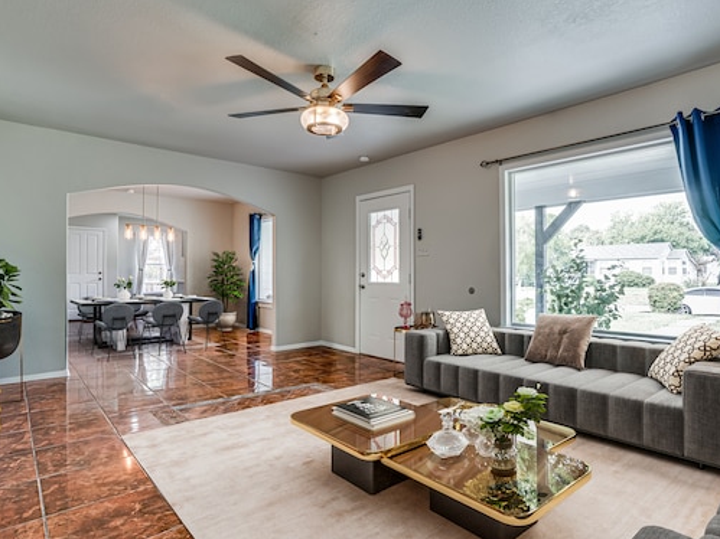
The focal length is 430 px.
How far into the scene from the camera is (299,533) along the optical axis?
79.5 inches

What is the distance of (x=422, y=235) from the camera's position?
5.54 m

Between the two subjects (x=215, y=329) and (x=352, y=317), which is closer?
(x=352, y=317)

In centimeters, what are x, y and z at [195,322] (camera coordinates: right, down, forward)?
(-279, 89, 730)

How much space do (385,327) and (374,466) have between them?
3.76m

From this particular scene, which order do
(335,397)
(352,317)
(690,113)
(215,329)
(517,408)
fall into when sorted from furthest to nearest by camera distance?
(215,329)
(352,317)
(335,397)
(690,113)
(517,408)

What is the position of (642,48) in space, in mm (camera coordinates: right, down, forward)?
(1997, -1563, 2979)

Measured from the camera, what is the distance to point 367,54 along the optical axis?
3.07 metres

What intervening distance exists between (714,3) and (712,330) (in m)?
2.05

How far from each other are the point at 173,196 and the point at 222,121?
554cm

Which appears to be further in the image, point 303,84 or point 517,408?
point 303,84

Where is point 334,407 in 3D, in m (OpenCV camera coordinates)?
(-0.17, 0.90, 2.79)

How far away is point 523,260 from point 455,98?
1835 mm

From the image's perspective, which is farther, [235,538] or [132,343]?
[132,343]

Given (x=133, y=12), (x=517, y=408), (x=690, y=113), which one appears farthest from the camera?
(x=690, y=113)

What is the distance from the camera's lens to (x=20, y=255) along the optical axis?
189 inches

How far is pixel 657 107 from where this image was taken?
11.5 feet

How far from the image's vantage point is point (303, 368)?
5.48 metres

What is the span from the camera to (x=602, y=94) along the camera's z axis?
149 inches

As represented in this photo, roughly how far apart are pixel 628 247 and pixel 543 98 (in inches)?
61.2

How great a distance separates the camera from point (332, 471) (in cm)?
261

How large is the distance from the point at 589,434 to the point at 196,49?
158 inches

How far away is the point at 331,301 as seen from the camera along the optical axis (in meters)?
7.09
